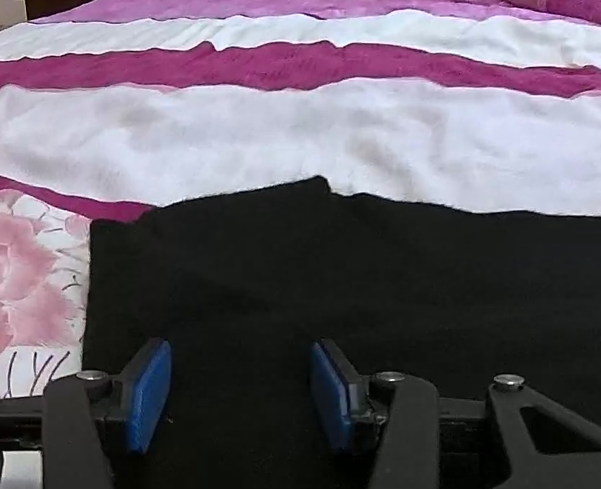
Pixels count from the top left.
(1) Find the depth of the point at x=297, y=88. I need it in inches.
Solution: 16.0 in
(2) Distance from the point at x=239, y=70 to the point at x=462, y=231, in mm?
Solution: 305 mm
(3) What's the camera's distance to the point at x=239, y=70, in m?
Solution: 0.459 m
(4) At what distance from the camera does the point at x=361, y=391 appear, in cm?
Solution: 11.1 cm
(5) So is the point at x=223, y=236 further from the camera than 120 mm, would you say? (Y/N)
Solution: Y
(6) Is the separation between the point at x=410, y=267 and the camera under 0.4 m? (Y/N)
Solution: Y
